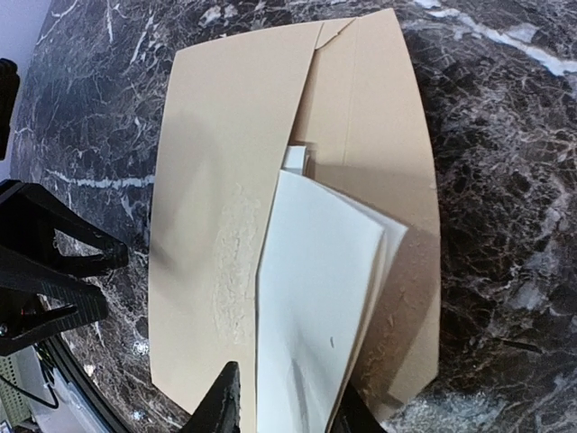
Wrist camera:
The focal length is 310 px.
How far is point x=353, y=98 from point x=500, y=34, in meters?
0.065
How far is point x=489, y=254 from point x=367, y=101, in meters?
0.069
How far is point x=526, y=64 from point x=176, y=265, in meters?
0.186
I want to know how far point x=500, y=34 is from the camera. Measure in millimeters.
80
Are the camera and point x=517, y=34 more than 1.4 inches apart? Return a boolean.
True
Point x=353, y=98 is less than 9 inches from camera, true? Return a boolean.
True
